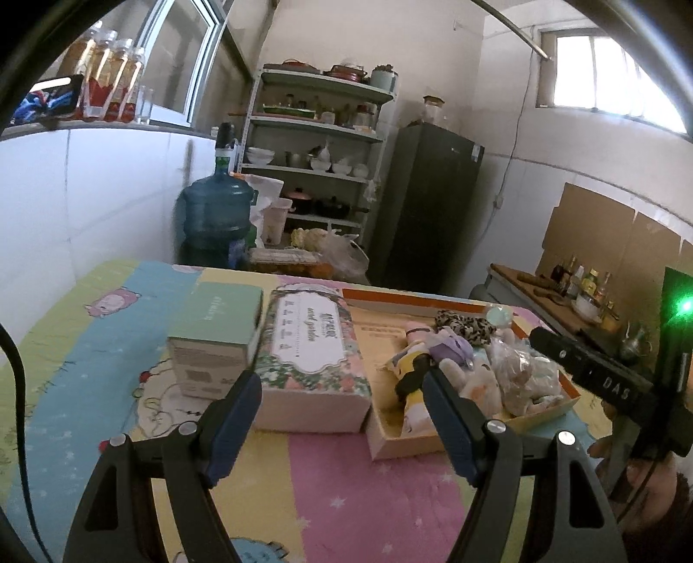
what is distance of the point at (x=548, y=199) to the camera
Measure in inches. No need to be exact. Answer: Estimated at 49 in.
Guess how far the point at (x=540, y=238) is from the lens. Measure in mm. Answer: 1347 mm, roughly.
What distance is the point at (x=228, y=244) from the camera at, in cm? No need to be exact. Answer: Looks like 87 cm.
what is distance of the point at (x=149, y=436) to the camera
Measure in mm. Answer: It's roughly 143 mm from the lens.
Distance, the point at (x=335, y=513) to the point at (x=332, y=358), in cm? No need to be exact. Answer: Estimated: 11 cm.
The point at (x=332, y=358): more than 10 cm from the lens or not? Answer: yes
